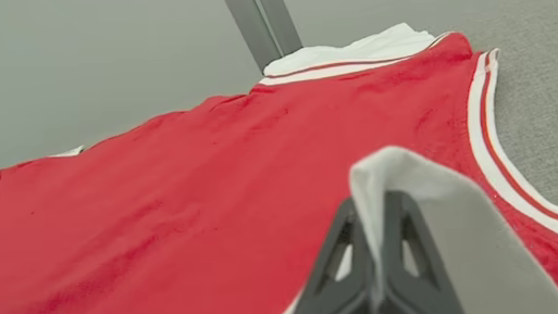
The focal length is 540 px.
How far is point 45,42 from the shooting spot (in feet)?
2.720

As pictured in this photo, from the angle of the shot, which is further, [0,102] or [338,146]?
[0,102]

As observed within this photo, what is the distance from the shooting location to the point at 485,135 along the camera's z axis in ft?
0.912

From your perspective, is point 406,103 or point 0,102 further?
point 0,102

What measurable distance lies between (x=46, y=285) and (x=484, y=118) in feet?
0.871

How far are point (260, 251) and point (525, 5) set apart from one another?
296mm

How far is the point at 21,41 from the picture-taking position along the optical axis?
830 mm

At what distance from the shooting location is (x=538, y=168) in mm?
248

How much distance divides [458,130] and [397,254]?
0.220m

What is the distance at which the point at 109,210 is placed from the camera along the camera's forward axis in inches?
14.62

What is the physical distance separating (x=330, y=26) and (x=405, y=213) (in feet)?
2.341

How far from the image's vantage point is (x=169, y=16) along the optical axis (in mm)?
792

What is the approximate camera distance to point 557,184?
0.236 m

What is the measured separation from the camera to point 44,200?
0.432 meters

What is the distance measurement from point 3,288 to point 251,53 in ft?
1.760

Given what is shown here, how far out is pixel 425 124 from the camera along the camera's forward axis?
0.307 m

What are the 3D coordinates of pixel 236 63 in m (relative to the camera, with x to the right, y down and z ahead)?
(-0.060, -0.139, 0.824)

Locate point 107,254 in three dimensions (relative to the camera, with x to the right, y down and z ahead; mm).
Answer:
(-96, 56, 320)

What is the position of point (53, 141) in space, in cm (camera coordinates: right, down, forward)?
(-35.7, -2.4, 92.2)

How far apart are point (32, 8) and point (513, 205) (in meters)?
0.758
